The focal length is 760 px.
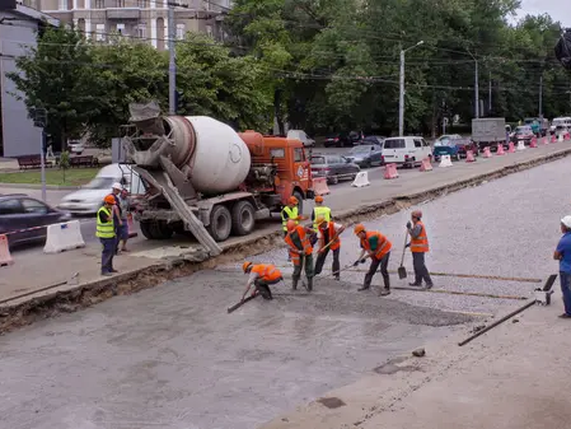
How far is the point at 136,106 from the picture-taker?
18072 millimetres

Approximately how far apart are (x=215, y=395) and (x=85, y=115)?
118 ft

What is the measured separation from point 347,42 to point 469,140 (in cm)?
2014

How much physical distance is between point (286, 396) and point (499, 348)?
3.12 m

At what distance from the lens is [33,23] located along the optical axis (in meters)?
58.8

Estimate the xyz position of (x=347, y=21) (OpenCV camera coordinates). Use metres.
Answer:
(5.80, -17.99, 70.37)

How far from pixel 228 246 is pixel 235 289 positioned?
355 centimetres

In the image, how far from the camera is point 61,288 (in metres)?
14.3

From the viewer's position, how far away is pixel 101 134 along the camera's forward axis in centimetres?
4492

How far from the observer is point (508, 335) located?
10809 mm

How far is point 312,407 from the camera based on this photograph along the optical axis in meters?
8.33

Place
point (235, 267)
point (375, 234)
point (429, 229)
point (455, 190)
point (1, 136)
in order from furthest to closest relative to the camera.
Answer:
point (1, 136)
point (455, 190)
point (429, 229)
point (235, 267)
point (375, 234)

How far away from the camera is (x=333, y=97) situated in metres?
66.4

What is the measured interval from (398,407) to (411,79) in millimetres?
63277

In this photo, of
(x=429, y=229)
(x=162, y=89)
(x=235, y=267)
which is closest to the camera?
(x=235, y=267)

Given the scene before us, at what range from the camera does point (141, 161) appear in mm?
18255

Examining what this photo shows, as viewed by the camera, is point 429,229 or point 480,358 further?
point 429,229

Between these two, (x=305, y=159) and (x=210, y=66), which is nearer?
(x=305, y=159)

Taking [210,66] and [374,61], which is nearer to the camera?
[210,66]

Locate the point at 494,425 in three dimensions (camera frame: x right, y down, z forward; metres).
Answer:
(2.09, 2.12, 7.52)

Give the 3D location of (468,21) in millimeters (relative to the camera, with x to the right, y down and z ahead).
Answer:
(17343, -18320, 71150)

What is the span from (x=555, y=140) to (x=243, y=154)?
49041 millimetres

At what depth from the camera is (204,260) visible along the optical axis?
17747mm
